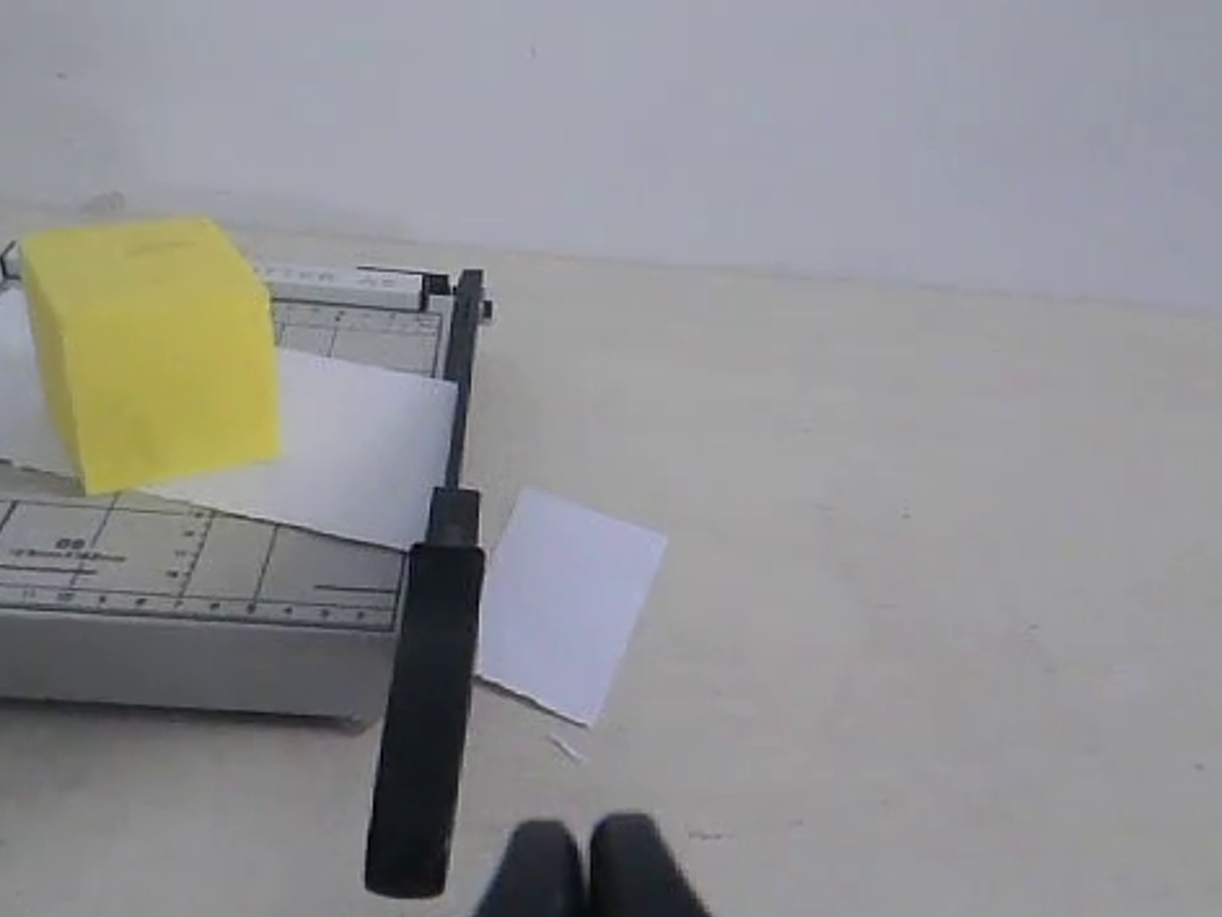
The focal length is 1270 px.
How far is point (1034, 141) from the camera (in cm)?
64.5
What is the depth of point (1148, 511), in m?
0.525
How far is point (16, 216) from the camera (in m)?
0.665
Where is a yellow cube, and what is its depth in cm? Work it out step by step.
Location: (151, 309)
Endpoints: (133, 225), (180, 474)
Span in pixels = sqrt((180 - 133)**2 + (474 - 225)**2) = 253 px
Real span ~ 8.1 cm
Distance from the camera = focal length * real span / span in pixels = 1270 * 8.1 / 253 = 40.7 cm
